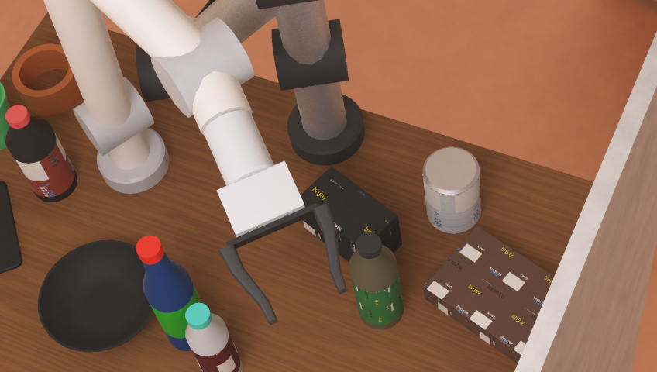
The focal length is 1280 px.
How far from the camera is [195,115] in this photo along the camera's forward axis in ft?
4.431

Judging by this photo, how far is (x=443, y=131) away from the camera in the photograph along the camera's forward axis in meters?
2.814

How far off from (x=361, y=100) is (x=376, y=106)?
0.127 ft

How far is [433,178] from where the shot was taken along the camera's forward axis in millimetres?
1656

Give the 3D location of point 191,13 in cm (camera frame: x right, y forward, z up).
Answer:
(-33.0, 308.2, 41.6)

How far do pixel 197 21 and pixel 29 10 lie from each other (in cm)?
160.2

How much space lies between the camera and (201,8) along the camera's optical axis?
308.8 cm

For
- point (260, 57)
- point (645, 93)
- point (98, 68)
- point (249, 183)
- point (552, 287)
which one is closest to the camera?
point (552, 287)

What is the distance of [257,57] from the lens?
9.797ft

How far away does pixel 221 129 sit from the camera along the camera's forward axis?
132.4 centimetres

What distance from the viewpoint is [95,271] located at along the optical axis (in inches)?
69.26

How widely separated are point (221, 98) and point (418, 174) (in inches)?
20.61

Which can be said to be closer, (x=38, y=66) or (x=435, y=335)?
(x=435, y=335)

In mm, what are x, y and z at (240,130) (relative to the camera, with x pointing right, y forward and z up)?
(-91, 1322, 57)

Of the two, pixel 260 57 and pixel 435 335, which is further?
pixel 260 57

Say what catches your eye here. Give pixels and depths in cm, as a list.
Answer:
- box (350,213): 168.0 cm

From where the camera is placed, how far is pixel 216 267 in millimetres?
1752

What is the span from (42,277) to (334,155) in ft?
1.448
